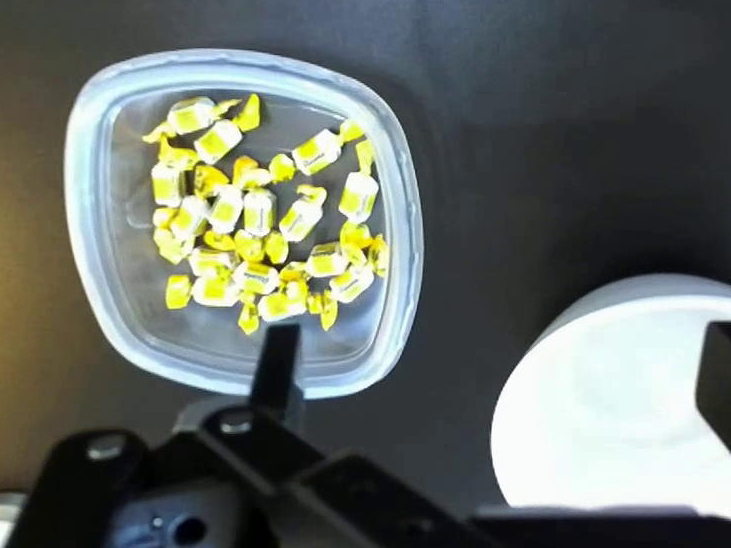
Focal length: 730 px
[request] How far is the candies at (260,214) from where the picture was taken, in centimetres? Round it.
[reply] About 39 cm
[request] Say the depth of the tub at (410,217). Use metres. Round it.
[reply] About 0.33 m
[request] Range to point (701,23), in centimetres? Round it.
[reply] About 32 cm
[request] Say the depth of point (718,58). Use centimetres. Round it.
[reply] About 33 cm
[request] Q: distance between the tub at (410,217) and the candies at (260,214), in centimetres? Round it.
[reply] About 9 cm
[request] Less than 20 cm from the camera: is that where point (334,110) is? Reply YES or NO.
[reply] NO
